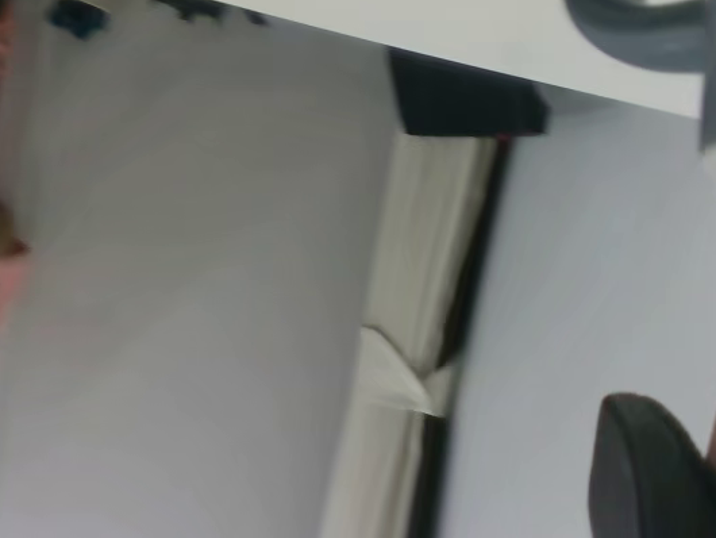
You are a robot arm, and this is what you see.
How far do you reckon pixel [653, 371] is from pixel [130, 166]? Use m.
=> 0.89 m
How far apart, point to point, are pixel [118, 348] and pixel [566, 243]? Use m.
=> 0.75 m
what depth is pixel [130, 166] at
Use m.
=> 1.32 m
